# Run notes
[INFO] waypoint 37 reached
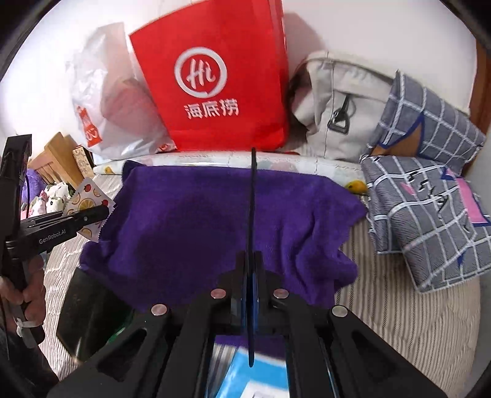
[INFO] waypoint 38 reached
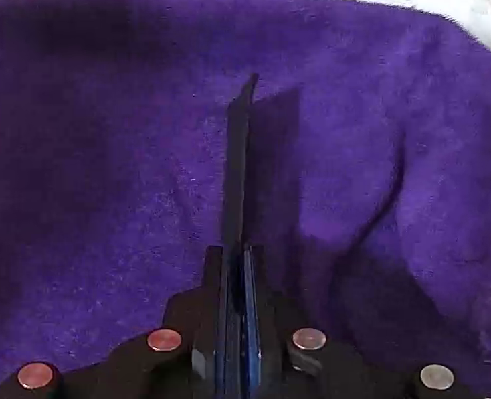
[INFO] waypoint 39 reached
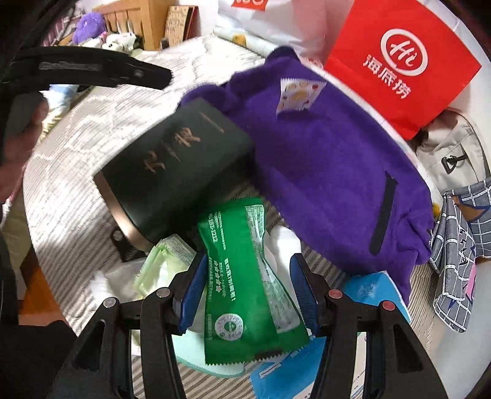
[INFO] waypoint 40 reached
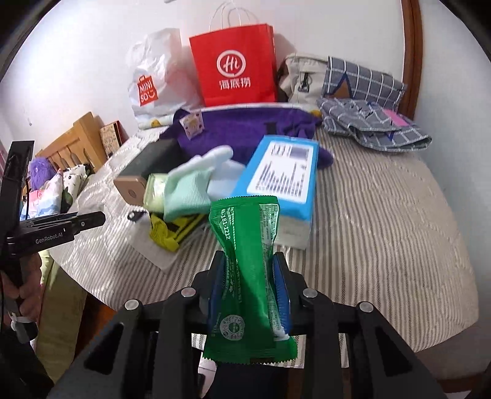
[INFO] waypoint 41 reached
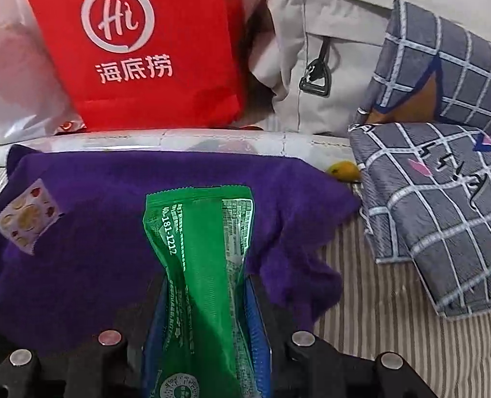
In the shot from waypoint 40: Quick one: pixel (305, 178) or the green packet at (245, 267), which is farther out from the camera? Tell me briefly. Pixel (305, 178).
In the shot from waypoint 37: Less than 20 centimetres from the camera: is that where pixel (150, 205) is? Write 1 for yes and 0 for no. 0
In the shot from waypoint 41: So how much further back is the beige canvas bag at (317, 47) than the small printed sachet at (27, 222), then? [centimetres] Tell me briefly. Roughly 4.1 centimetres.
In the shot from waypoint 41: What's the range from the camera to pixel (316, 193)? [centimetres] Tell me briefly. Roughly 24.7 centimetres.
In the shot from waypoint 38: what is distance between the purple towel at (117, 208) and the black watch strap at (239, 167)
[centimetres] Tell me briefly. Approximately 5.3 centimetres.
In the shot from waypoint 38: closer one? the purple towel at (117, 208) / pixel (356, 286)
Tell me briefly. Pixel (356, 286).
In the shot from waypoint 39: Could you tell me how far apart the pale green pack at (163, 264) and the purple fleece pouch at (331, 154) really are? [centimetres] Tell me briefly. 22.8 centimetres
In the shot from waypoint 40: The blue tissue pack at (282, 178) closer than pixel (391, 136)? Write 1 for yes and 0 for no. 1
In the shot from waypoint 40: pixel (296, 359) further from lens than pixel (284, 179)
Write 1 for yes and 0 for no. 0
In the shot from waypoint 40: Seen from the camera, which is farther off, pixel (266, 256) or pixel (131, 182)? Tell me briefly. Pixel (131, 182) is further away.
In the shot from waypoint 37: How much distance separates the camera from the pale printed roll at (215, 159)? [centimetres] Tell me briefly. It's roughly 27.4 centimetres from the lens.
